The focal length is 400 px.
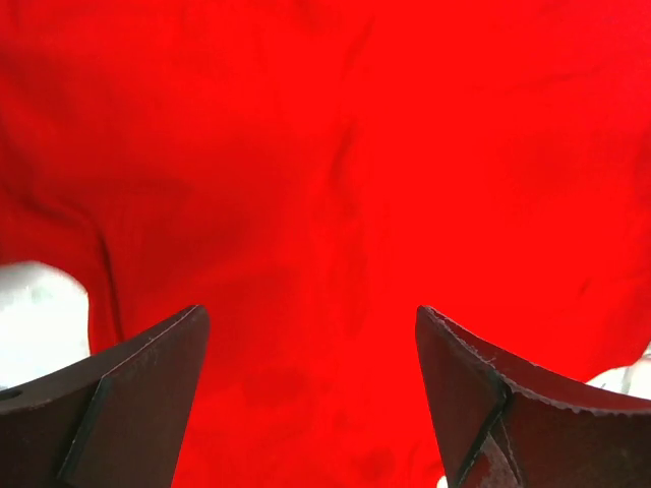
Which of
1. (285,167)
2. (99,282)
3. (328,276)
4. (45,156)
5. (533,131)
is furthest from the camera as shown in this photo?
(533,131)

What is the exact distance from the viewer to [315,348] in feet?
0.921

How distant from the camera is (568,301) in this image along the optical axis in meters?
0.400

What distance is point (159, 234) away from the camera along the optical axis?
0.710 feet

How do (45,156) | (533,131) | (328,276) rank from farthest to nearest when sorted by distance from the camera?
(533,131)
(328,276)
(45,156)

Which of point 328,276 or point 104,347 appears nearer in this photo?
point 104,347

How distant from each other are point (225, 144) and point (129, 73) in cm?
5.7

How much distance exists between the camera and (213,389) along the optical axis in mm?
253

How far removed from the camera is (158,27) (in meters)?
0.194

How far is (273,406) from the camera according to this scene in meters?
0.275

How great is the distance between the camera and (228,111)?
0.220 m

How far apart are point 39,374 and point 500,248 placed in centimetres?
33.8

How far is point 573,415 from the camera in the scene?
54 mm

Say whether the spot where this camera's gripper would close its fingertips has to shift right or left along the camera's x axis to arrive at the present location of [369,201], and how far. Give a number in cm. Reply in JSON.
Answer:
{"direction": "right", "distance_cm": 3.4}

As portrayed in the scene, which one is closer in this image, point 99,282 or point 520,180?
point 99,282

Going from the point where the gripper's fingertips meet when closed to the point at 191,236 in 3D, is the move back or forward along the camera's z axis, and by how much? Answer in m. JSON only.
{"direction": "forward", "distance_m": 0.076}

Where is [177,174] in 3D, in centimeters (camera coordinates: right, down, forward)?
(-8.3, -3.9, 21.3)

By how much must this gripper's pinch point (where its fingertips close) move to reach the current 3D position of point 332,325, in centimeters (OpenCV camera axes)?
(0.8, 3.2, 13.5)

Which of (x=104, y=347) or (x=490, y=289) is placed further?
(x=490, y=289)

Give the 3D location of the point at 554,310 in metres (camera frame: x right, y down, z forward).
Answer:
(0.223, 0.063, 0.394)

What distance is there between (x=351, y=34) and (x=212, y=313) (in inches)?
7.52

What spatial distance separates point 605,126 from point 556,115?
0.071 metres

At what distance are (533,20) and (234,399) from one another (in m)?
0.358

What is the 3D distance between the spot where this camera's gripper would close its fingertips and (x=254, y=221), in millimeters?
108

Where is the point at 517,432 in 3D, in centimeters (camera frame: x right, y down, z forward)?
(3.3, 3.3, 6.9)

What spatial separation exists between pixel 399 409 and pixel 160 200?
24.7cm

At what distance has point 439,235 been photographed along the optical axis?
0.310 metres
